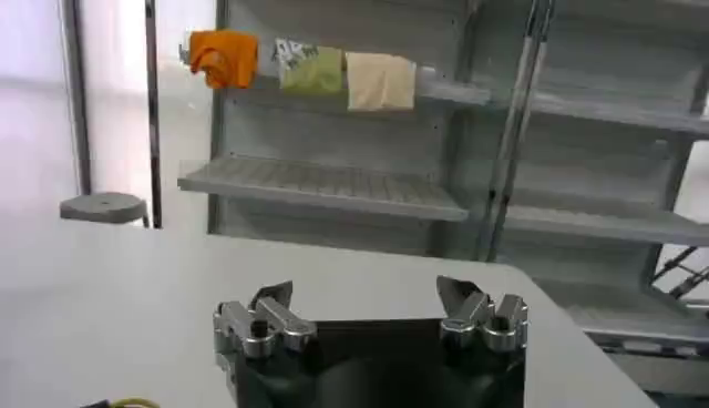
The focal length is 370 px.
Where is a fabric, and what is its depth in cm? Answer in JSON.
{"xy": [223, 50], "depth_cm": 99.4}
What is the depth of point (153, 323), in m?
0.372
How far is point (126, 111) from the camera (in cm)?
162.0
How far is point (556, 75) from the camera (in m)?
1.379
